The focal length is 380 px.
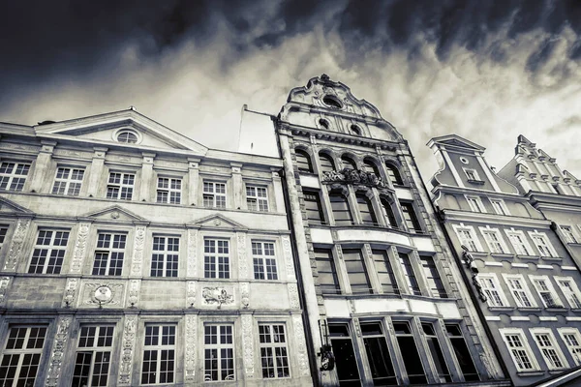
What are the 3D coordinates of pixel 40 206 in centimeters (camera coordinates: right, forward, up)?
(-1059, 1605, -55)

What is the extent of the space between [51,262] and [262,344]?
8957mm

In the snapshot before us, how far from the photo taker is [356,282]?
19344 mm

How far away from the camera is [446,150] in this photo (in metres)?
28.0

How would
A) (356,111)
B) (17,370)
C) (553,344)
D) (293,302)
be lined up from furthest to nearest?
(356,111) > (553,344) > (293,302) > (17,370)

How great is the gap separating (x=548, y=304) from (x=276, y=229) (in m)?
16.7

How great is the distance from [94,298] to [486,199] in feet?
79.5

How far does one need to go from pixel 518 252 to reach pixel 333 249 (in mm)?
12734

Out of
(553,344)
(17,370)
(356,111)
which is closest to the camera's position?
(17,370)

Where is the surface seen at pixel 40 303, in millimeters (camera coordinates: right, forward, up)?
(-9047, 13703, -3972)

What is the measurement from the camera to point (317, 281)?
18125mm

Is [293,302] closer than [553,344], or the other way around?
[293,302]

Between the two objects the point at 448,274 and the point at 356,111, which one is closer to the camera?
the point at 448,274

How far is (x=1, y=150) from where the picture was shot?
56.5 ft

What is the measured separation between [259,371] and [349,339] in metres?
4.65

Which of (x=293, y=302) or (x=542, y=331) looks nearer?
(x=293, y=302)

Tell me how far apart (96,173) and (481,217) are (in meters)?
22.7

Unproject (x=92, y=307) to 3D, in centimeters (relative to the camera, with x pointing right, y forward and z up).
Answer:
(-741, 1419, -426)

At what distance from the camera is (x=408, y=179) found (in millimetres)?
25422

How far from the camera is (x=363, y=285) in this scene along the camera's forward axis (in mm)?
19328

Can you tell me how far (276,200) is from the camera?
20453 mm

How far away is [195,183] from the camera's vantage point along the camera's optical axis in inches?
765

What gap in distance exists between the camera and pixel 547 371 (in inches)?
750
